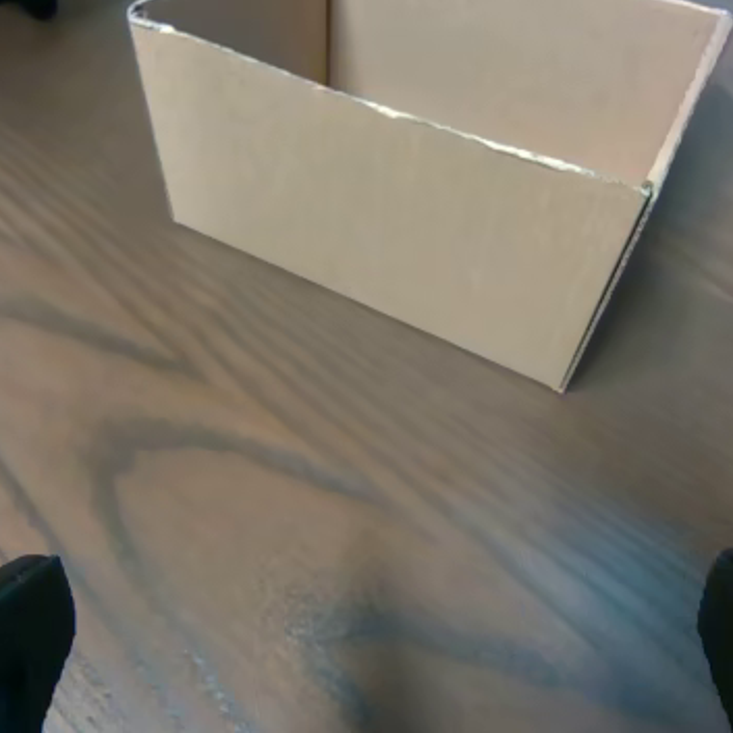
Sideways distance, fingertips to the box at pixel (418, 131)?
right 0.012 m
For the gripper to line up with the box, what vertical move in the gripper's own frame is needed?
[1] up 0.047 m
[2] down 0.047 m
1
How far ahead of your fingertips is the box, counting only the way the gripper faces?
[1] 0.094 m
[2] 0.056 m
[3] 0.159 m
3
